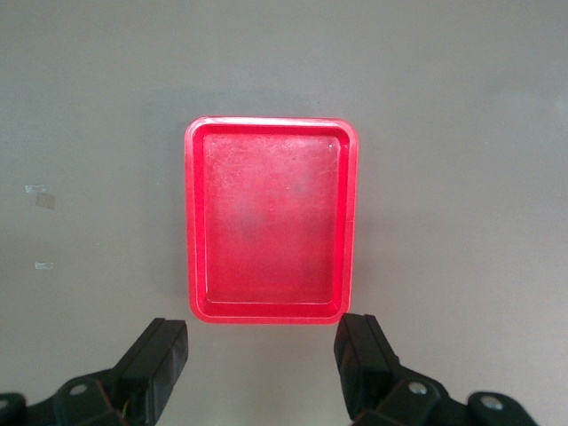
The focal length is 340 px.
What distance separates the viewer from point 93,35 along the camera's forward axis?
0.52 metres

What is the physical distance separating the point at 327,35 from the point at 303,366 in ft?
1.83

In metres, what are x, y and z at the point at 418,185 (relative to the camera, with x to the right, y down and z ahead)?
(0.218, -0.048, 0.564)

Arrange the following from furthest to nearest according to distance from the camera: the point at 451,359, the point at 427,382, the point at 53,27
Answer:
the point at 451,359, the point at 53,27, the point at 427,382

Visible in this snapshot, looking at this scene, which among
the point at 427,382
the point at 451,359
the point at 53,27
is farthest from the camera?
the point at 451,359

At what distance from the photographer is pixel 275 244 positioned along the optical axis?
0.58 meters

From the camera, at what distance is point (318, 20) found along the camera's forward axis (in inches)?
20.47

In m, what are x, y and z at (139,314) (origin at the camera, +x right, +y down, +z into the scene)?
(-0.256, 0.175, 0.597)

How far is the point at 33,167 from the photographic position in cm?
55.2

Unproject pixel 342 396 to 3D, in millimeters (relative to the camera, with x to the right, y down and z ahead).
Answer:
(105, 341, 639)

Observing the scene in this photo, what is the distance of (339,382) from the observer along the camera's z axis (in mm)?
622

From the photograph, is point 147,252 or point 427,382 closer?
point 427,382

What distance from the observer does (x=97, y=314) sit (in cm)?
59.6

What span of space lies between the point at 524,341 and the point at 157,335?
0.68 meters

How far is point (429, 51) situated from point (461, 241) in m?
0.32

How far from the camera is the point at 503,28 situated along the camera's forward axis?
1.722ft

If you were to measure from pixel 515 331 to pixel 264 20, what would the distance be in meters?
0.68

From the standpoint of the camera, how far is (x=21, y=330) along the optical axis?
0.60 m

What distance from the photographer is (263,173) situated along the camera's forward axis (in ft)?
1.83

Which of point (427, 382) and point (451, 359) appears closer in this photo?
point (427, 382)

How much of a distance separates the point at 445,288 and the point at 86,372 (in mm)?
658

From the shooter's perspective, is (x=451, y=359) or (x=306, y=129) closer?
(x=306, y=129)

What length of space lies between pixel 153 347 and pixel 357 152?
42.3 cm
